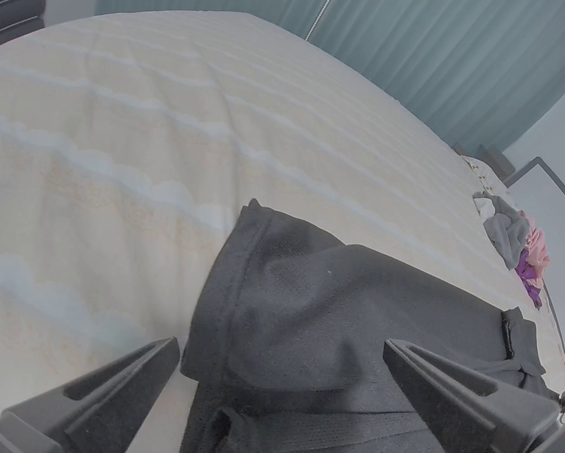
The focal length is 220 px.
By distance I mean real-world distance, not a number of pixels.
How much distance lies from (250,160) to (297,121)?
115mm

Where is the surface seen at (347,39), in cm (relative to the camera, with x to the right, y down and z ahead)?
(38.5, -111.8, 108.1)

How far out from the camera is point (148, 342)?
7.7cm

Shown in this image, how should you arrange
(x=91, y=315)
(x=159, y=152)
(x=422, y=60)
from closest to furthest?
(x=91, y=315)
(x=159, y=152)
(x=422, y=60)

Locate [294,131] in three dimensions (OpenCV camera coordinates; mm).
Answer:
(12, -102, 230)

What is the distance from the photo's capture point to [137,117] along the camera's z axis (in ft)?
0.47

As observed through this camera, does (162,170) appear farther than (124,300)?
Yes

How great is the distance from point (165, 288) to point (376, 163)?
0.957 feet

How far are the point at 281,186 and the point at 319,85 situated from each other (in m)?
0.35

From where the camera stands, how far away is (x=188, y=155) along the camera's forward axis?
0.467ft

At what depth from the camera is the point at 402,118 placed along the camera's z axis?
69.0cm

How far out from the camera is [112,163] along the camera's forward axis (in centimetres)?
11.3

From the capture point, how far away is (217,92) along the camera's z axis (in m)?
0.21

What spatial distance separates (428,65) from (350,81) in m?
1.00

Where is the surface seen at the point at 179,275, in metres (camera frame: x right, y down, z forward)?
(-0.049, 0.023, 0.099)

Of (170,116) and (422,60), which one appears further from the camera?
(422,60)

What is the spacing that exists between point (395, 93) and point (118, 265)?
5.555 ft

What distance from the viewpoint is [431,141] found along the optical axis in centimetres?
76.3

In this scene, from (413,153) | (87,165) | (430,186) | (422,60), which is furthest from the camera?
(422,60)

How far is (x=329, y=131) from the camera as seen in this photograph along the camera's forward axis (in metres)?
0.28

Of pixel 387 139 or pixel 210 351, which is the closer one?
pixel 210 351

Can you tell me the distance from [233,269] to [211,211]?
4.0 cm

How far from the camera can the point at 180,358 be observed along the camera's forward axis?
3.23 inches
